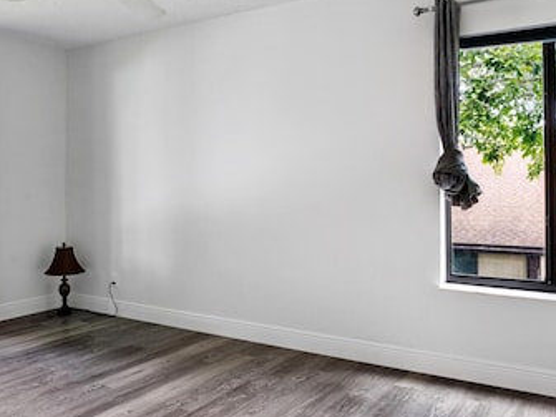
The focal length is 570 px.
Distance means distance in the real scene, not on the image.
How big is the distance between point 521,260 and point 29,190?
13.7ft

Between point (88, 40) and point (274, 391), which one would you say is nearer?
point (274, 391)

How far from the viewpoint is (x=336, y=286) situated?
13.1 ft

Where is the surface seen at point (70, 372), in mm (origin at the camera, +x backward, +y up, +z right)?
(-3591, -1059, -1340)

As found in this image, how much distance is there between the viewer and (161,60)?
15.9 ft

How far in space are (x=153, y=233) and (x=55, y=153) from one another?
4.55ft

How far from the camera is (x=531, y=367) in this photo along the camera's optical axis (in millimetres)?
3325

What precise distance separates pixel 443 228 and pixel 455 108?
746 millimetres

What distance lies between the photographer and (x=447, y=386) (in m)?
3.43

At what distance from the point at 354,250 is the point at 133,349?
1.76 m

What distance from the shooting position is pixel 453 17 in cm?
344

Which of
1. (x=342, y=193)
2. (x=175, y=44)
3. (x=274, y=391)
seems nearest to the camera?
(x=274, y=391)

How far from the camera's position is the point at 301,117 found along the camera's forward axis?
4.12 meters

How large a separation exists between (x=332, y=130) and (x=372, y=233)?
0.77 meters

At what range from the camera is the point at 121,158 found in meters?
5.11

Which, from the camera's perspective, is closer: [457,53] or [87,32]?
[457,53]

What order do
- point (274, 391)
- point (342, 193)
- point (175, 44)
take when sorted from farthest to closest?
point (175, 44), point (342, 193), point (274, 391)

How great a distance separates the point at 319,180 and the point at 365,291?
0.84 meters

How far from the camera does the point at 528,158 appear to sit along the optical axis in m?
3.46

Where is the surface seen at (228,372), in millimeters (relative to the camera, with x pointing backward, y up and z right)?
(-3632, -1056, -324)

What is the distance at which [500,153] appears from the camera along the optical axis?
354 cm

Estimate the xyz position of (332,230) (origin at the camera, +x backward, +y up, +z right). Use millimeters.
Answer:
(-4008, -152, 379)

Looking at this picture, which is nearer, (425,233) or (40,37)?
(425,233)
